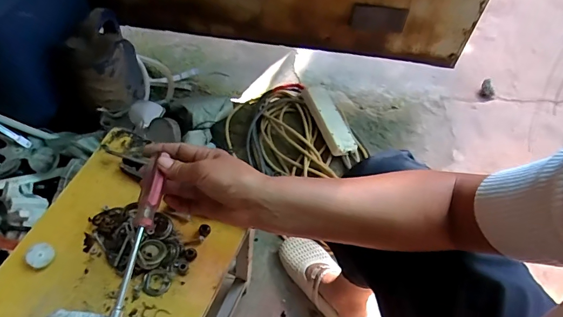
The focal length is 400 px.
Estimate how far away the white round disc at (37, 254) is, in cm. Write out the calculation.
Edges: (24, 255), (55, 255)
Actual size: about 3.5 cm
Apparent size = 55 - 24 = 31 px
Depth = focal length * actual size / apparent size = 400 * 3.5 / 31 = 45.2 cm
